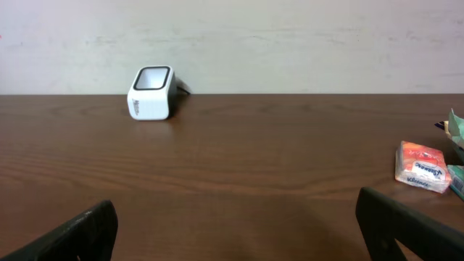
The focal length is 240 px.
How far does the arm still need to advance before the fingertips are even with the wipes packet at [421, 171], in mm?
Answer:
186
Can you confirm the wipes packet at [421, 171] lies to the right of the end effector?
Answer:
Yes.
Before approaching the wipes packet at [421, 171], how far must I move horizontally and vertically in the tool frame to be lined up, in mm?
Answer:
right by 251 / down by 106
